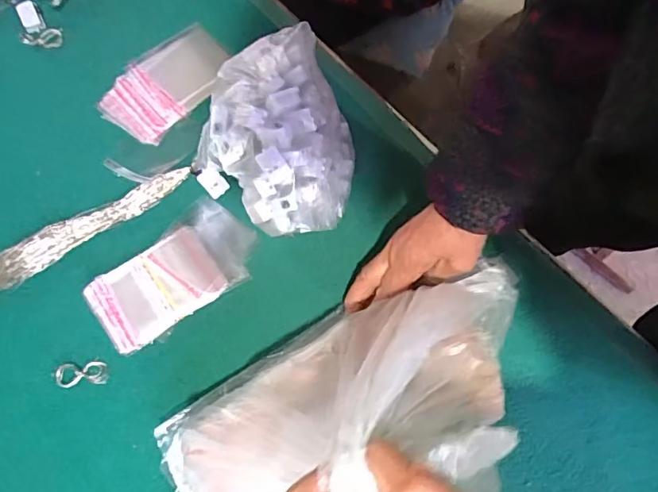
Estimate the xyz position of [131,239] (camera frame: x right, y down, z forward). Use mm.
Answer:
(-190, -6, 486)

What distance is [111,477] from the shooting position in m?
0.439

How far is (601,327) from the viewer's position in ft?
1.595

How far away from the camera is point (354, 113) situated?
520 mm

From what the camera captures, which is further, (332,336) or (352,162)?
(352,162)

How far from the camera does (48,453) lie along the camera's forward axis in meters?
0.441

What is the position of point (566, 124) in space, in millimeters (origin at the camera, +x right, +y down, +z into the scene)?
(156, -80, 333)

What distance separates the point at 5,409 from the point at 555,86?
1.670 ft

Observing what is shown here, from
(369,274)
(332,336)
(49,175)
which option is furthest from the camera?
(49,175)

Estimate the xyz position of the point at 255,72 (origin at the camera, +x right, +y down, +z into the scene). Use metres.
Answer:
(-0.060, -0.142, 0.415)

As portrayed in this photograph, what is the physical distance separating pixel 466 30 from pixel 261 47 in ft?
3.269

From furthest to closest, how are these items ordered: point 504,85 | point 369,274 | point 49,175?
point 49,175 → point 369,274 → point 504,85

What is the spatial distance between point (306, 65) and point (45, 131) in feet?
0.949

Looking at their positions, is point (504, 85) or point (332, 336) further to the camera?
point (332, 336)

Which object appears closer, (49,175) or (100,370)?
(100,370)

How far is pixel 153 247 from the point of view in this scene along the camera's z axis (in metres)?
0.473

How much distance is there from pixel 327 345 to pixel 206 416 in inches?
4.23

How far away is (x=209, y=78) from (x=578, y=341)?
0.455 m

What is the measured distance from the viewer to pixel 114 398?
0.455 m

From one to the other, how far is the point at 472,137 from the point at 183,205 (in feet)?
0.914

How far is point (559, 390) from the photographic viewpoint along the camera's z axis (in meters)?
0.468

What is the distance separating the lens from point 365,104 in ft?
1.739

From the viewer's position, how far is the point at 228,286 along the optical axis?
47.4cm
